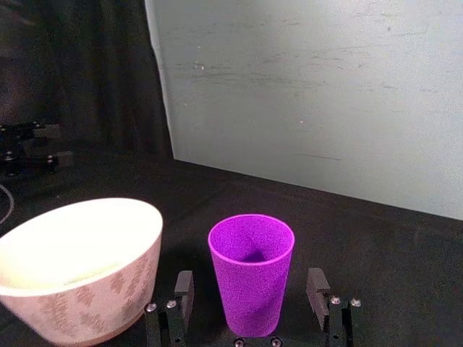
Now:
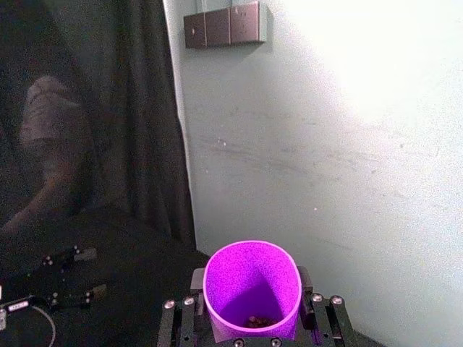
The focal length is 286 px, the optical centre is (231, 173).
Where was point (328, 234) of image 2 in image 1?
[316, 147]
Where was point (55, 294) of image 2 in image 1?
[9, 152]
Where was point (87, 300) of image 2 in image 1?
[49, 160]
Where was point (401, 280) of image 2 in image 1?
[392, 182]
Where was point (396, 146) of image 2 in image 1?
[384, 30]
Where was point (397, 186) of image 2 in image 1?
[386, 76]
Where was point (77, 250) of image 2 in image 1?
[36, 124]
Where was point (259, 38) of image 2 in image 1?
out of view
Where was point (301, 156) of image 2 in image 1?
[284, 64]
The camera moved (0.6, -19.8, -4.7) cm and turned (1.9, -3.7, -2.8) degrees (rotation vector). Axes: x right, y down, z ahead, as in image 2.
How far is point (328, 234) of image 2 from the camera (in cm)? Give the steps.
Same point in image 1: (316, 147)
Lens distortion: small
With the camera's turn undone = (316, 147) rotated by (-1.9, 3.7, 2.8) degrees = (337, 161)
Shift in y = 161 - 234 = -73 px
Pixels from centre = 161 - 173 = -12 px
Depth = (focal length × move down - pixels from centre × move ahead) / shift = (286 × (-19.8) - (-12) × (-4.7)) / (-73) = (-5662.8 - 56.4) / (-73) = -5719.2 / (-73) = 78.3 cm
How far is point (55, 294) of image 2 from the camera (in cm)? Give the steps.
Same point in image 1: (9, 152)
Lens distortion: small
With the camera's turn undone = (9, 152) rotated by (-1.9, 3.7, 2.8) degrees = (39, 152)
Shift in y = 152 - 294 = -142 px
Pixels from centre = 152 - 173 = -21 px
Depth = (focal length × move down - pixels from centre × move ahead) / shift = (286 × (-19.8) - (-21) × (-4.7)) / (-142) = (-5662.8 - 98.7) / (-142) = -5761.5 / (-142) = 40.6 cm
